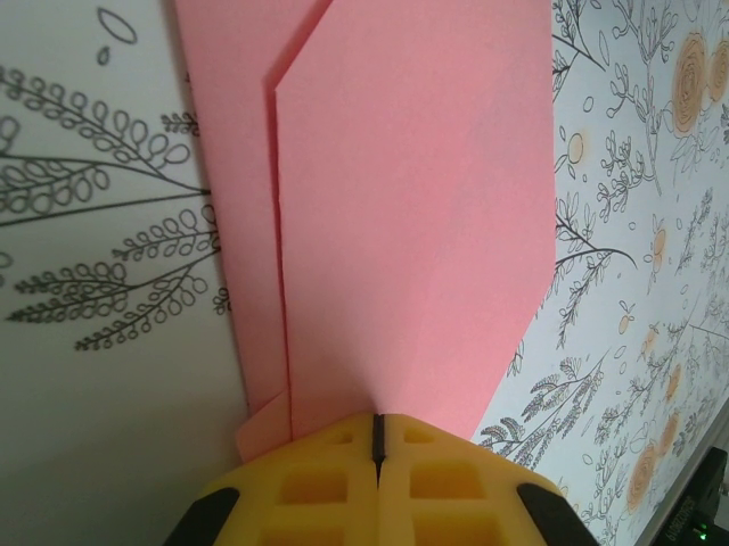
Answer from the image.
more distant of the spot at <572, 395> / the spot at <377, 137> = the spot at <572, 395>
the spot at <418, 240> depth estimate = 9.2 cm
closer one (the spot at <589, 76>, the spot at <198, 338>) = the spot at <198, 338>
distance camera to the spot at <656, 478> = 26.8 cm
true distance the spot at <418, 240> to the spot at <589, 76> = 8.2 cm
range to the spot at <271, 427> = 7.8 cm
